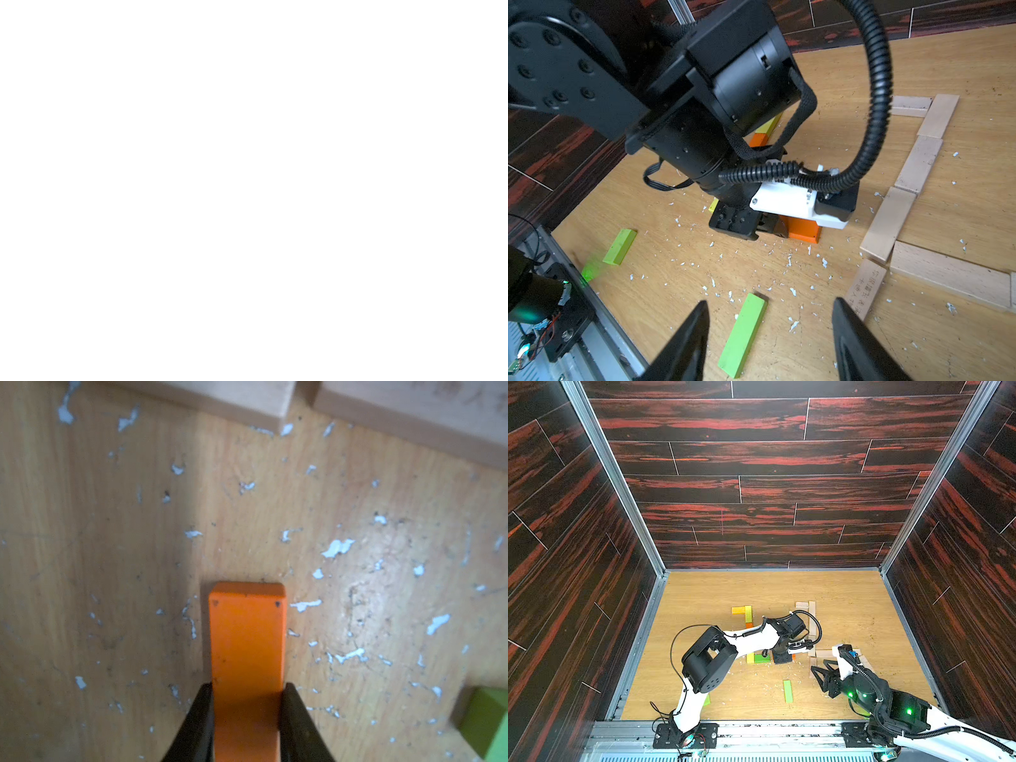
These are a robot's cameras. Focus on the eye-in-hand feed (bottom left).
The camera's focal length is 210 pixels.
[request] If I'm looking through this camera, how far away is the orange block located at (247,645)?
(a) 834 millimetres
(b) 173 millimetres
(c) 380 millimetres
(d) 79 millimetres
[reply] d
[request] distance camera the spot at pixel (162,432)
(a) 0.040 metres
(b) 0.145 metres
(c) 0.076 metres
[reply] c
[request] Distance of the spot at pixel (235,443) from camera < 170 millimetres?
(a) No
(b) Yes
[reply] b
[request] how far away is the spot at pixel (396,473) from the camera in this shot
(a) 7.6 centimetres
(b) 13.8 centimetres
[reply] a
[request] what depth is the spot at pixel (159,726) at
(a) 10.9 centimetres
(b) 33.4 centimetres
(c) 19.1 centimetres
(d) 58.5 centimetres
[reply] a
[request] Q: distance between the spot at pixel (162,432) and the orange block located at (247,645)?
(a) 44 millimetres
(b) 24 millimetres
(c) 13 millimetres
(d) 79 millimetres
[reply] d
